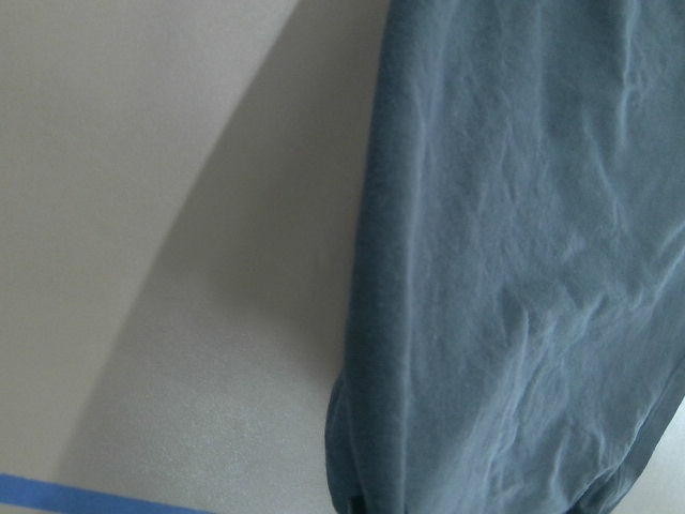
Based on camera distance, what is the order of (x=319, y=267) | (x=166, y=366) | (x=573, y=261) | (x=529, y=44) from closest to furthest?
(x=166, y=366), (x=319, y=267), (x=529, y=44), (x=573, y=261)

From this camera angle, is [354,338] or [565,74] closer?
[354,338]

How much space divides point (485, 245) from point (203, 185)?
0.131 metres

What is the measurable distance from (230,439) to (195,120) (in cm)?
12.4

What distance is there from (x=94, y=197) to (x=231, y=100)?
0.057 meters

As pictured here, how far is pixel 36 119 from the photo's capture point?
0.150m

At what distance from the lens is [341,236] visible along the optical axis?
0.678 feet

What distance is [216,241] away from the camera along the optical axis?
0.183m

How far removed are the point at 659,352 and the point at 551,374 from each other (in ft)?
0.369

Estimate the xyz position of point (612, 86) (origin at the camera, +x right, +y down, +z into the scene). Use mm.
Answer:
(141, -91, 260)

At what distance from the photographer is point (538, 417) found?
11.28 inches

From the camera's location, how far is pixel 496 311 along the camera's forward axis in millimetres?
240

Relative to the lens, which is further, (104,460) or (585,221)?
(585,221)

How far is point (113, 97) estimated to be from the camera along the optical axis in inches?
6.23

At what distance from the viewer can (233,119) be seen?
6.98 inches

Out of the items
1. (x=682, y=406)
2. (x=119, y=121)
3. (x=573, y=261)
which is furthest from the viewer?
(x=682, y=406)

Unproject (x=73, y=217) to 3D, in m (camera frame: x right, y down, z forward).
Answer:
(-0.087, -0.014, 0.160)

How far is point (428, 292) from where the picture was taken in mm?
218

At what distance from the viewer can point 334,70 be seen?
0.191 metres

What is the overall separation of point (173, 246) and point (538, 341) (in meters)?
0.187

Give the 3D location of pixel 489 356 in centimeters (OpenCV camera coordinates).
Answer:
(7.0, 4.6, 23.9)

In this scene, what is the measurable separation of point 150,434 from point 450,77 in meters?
0.186
